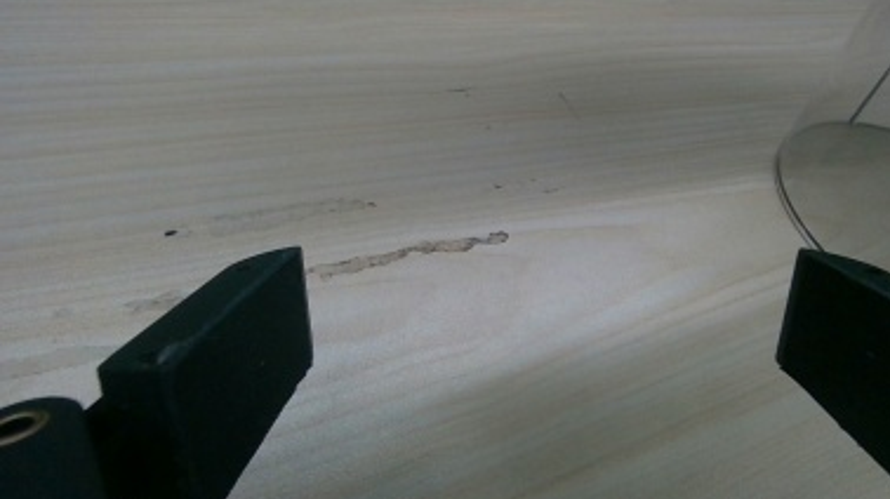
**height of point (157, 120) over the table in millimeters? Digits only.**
0

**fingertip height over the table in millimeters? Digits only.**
39

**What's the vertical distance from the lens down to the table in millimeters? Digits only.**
127

